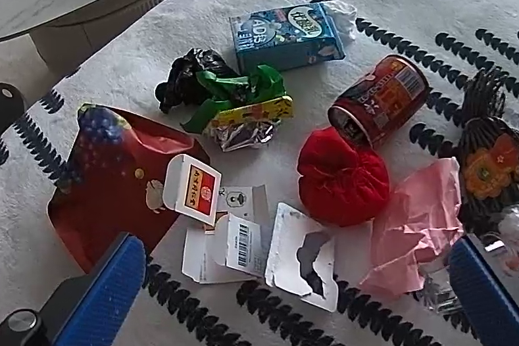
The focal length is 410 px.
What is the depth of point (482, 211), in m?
0.362
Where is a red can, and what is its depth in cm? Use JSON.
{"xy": [380, 101], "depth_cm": 36.8}
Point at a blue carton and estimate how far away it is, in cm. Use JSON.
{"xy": [288, 35], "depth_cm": 42.7}
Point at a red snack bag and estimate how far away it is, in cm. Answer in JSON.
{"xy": [114, 180], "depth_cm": 31.9}
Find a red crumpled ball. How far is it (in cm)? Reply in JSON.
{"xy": [344, 180], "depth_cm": 34.7}
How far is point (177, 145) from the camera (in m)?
0.362
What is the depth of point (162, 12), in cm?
52.5
